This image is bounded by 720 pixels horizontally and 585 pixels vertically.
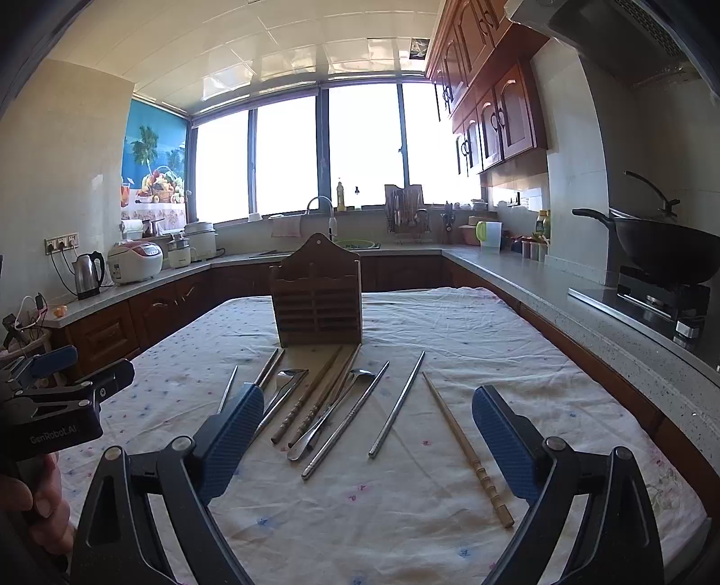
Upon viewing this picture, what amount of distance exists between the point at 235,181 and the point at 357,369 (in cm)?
243.5

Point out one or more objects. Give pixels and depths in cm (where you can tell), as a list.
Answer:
- metal spoon (328, 412): 28.1 cm
- black wok (665, 248)
- wooden utensil holder (317, 306): 44.2 cm

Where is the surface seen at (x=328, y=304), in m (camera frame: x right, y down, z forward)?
(-0.059, -0.007, 0.440)

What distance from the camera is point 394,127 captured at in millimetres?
1922

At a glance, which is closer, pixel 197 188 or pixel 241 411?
pixel 241 411

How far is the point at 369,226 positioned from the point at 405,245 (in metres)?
0.418

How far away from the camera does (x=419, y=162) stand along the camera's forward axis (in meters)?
1.997

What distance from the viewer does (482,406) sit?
96 millimetres

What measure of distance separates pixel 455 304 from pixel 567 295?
273 mm

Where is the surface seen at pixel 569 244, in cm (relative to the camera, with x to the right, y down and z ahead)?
(69.0, -22.0, 73.6)

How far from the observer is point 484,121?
3.814ft

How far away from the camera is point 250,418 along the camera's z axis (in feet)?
0.300

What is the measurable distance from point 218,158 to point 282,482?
2.750m

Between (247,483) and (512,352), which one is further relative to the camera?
(512,352)

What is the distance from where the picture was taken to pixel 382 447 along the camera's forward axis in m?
0.232

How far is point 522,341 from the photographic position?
41.9cm

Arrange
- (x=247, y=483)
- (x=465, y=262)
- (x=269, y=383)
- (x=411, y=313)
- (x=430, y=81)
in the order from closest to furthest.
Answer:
(x=247, y=483)
(x=269, y=383)
(x=411, y=313)
(x=465, y=262)
(x=430, y=81)

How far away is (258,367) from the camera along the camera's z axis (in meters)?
0.386
